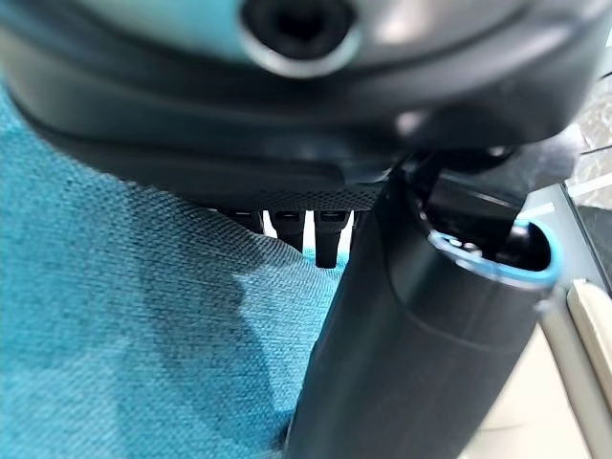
Camera distance of the point at 8,336?
A. 3 inches
B. 2 inches
Answer:
A.
Straight-line distance, the point at 293,177 to the point at 8,336?
A. 2 inches
B. 3 inches
Answer:
B.
Range to the point at 73,199?
A. 11 inches
B. 20 inches
C. 4 inches
D. 6 inches
Answer:
C.
Would you say the point at 190,179 lies more than 1.1 inches from where the camera is?
A. Yes
B. No
Answer:
A.
